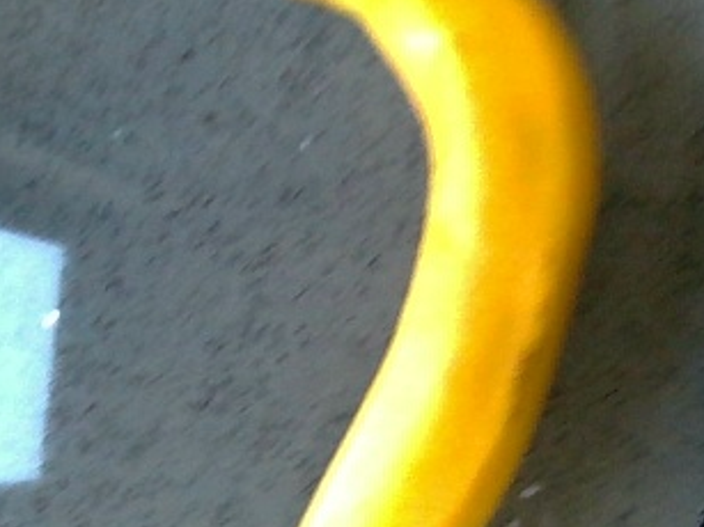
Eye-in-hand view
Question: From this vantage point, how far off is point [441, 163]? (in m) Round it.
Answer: 0.21 m.

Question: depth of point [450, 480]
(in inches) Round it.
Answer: 8 in.

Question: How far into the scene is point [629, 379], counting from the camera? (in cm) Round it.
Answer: 22 cm.

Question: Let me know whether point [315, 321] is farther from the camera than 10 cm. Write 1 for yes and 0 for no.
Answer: 1

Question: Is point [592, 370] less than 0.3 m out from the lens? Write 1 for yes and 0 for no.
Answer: 1

